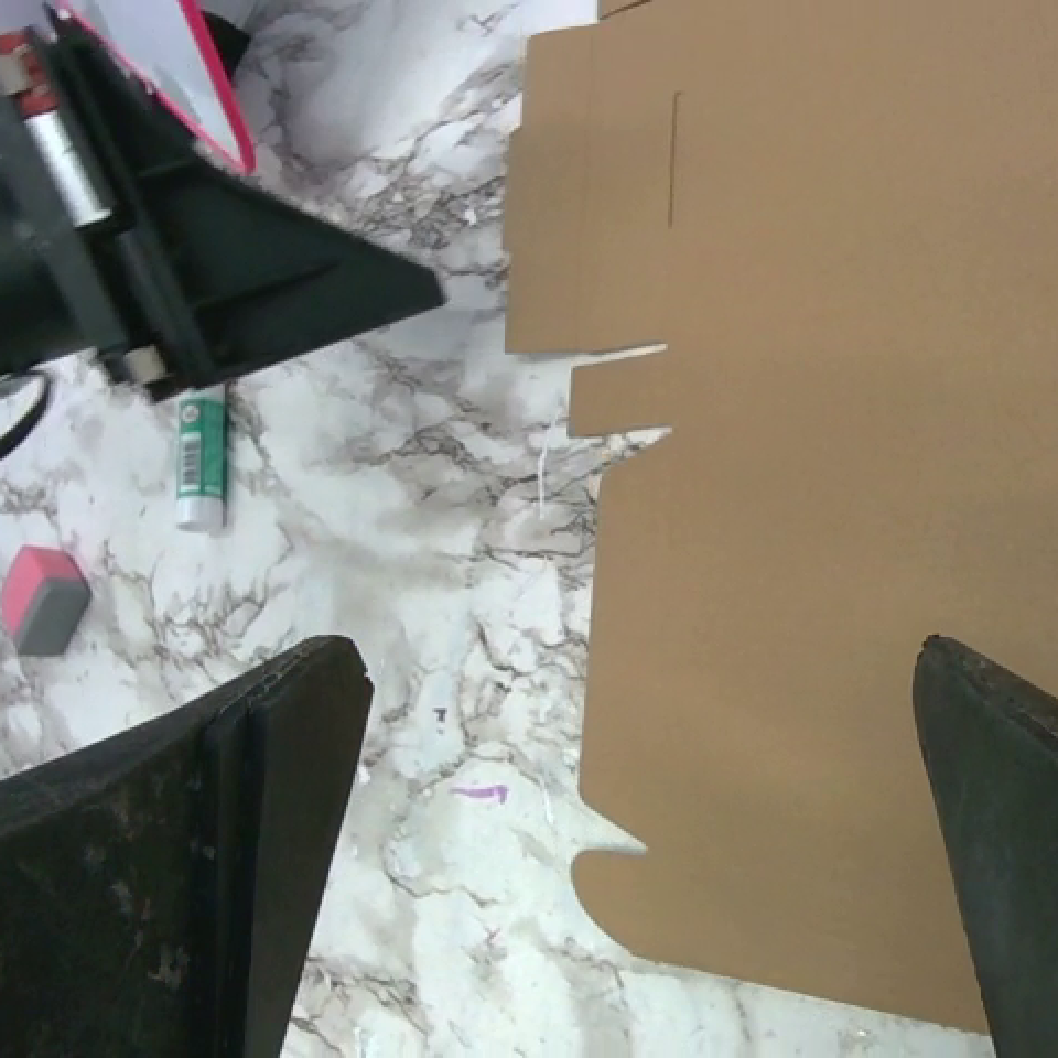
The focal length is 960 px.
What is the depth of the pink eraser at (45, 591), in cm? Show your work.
Physical size ≈ 5.4 cm
Opposite edges: (18, 652), (63, 554)
Size in pixels = √((63 - 18)² + (652 - 554)²) = 108 px
Distance from the camera = focal length × physical size / size in pixels = 960 × 5.4 / 108 = 48.0 cm
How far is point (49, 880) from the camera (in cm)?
7.5
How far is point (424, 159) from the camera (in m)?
0.402
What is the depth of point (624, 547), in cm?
31.3
